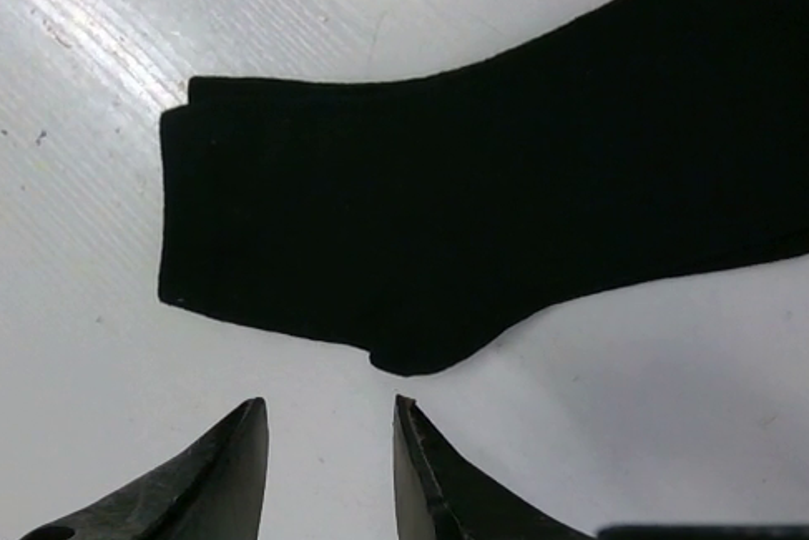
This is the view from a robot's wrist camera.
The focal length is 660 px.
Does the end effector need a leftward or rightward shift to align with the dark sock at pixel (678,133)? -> My answer: right.
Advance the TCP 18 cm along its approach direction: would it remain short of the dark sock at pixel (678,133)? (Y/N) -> N
